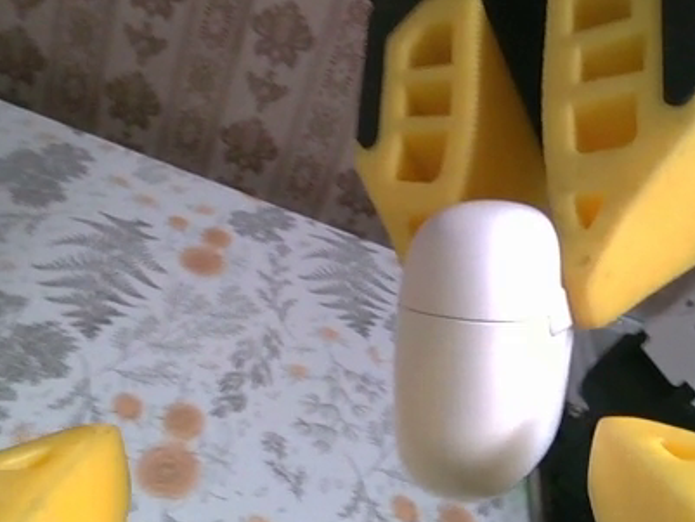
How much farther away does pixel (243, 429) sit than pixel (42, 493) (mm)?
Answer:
Approx. 411 millimeters
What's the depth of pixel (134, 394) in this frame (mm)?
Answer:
Approx. 476 millimeters
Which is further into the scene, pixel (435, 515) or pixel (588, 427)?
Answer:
Pixel (588, 427)
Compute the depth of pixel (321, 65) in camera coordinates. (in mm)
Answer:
Approx. 698 millimeters
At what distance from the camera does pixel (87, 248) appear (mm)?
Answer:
Approx. 572 millimeters
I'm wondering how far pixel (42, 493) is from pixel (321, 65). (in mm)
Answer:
Approx. 665 millimeters
